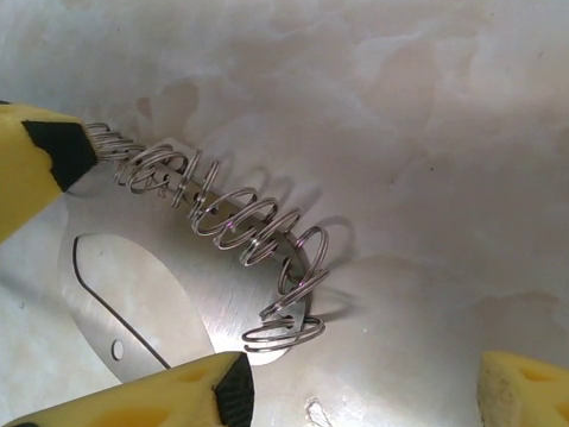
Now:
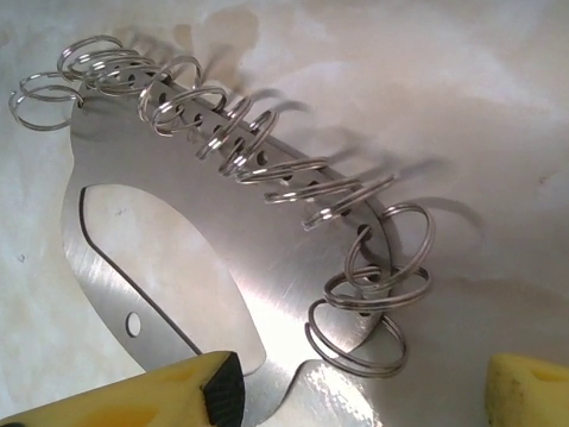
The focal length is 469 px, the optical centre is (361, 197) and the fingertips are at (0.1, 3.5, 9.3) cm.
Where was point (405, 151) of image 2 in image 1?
[303, 174]
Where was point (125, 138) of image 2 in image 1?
[109, 195]
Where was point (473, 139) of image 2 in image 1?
[346, 158]
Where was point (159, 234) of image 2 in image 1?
[134, 266]
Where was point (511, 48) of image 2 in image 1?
[366, 90]
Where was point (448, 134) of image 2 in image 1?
[330, 157]
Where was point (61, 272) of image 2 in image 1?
[56, 312]
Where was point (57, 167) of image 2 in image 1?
[52, 222]
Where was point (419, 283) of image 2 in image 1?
[320, 274]
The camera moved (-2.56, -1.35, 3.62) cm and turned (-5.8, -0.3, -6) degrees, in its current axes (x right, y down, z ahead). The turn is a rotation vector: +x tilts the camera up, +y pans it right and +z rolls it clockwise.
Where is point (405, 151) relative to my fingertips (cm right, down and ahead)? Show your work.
In image 1: (303, 174)
Lens distortion: small
Without the rotation = (303, 174) rotated by (5.8, 0.3, 6) degrees = (310, 120)
Disparity in x = 310 − 405 = -95 px
Pixels from centre = 310 − 361 = -51 px
Depth = (focal length × move right − pixels from centre × move ahead) ÷ disparity = (469 × (-2.56) − (-51) × 3.62) ÷ (-95) = (-1200.64 − (-184.62)) ÷ (-95) = -1016.02 ÷ (-95) = 10.7 cm
Right of the camera = (x − centre x) × depth ÷ focal length = (405 − 361) × 10.7 ÷ 469 = 1.0 cm
Down from the camera = (y − centre y) × depth ÷ focal length = (151 − 197) × 10.7 ÷ 469 = -1.0 cm
From the fingertips = (right, down, depth) − fingertips = (1.0, -1.0, 10.7) − (0.1, 3.5, 9.3) = (0.9, -4.5, 1.4) cm
If I closed now, would that point be between the fingertips? no
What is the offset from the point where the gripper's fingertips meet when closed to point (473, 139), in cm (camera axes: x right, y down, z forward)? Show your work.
In image 1: (346, 158)
Lens distortion: small
Without the rotation = (346, 158) rotated by (5.8, 0.3, 6) degrees = (355, 108)
Disparity in x = 355 − 473 = -118 px
Pixels from centre = 355 − 361 = -6 px
Depth = (focal length × move right − pixels from centre × move ahead) ÷ disparity = (469 × (-2.56) − (-6) × 3.62) ÷ (-118) = (-1200.64 − (-21.72)) ÷ (-118) = -1178.92 ÷ (-118) = 10.0 cm
Right of the camera = (x − centre x) × depth ÷ focal length = (473 − 361) × 10.0 ÷ 469 = 2.4 cm
Down from the camera = (y − centre y) × depth ÷ focal length = (139 − 197) × 10.0 ÷ 469 = -1.2 cm
From the fingertips = (right, down, depth) − fingertips = (2.4, -1.2, 10.0) − (0.1, 3.5, 9.3) = (2.3, -4.7, 0.7) cm
If I closed now, would that point be between the fingertips? no
